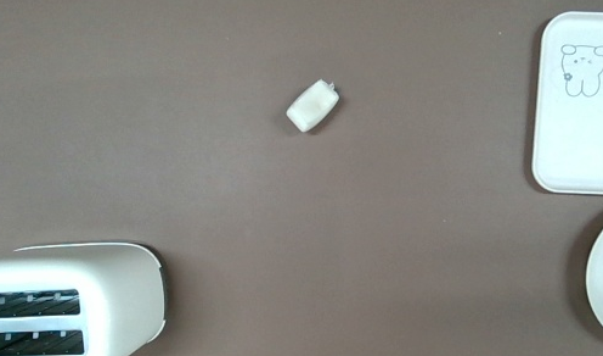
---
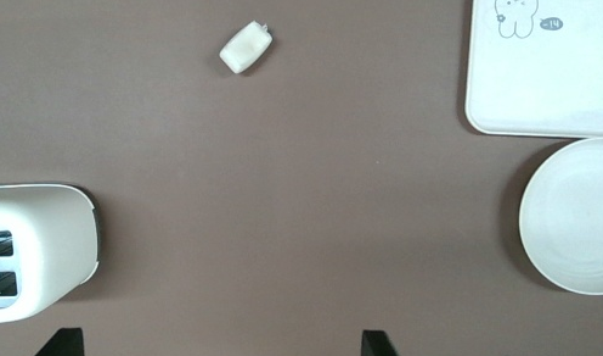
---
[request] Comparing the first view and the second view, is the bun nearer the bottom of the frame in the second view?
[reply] No
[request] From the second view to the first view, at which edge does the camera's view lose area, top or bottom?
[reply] Bottom
